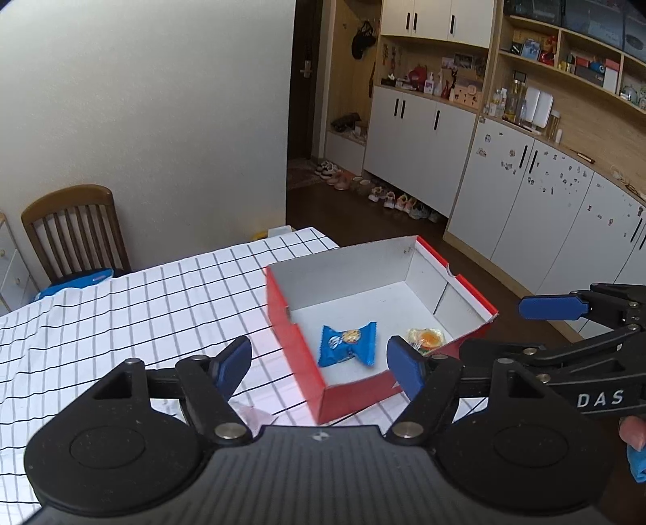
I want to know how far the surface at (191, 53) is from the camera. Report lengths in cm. Approximately 81.6 centimetres
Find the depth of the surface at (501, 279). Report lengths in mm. Approximately 1779 millimetres
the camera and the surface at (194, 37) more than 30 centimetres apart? Yes
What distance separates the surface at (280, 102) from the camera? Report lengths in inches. Approximately 44.9 inches
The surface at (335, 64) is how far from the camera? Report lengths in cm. Approximately 248.2 centimetres
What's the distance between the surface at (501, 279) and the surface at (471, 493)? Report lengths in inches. Approximately 83.1 inches
